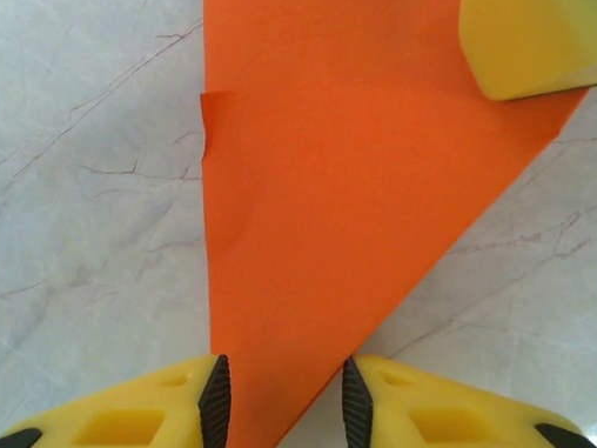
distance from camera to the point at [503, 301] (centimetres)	10.7
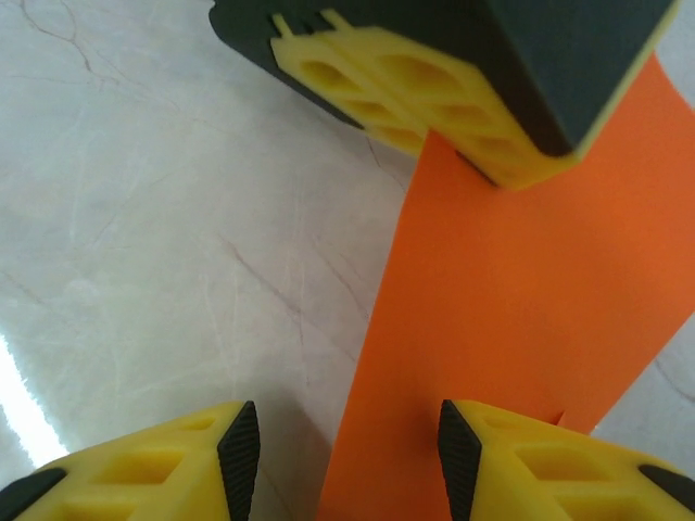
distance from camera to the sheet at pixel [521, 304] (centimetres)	10.8
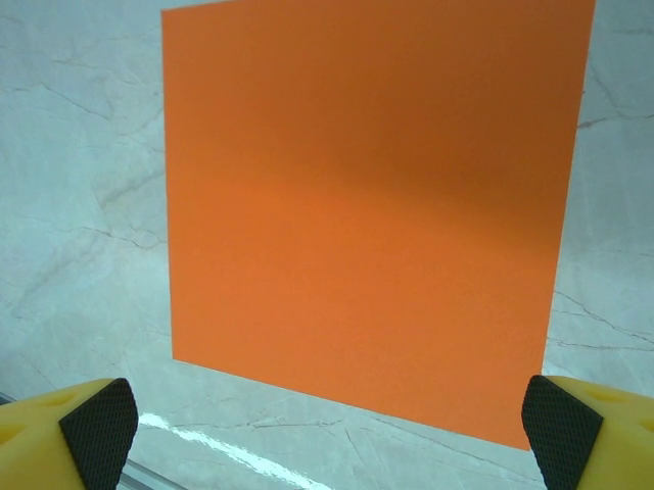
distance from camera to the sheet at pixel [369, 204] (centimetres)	17.7
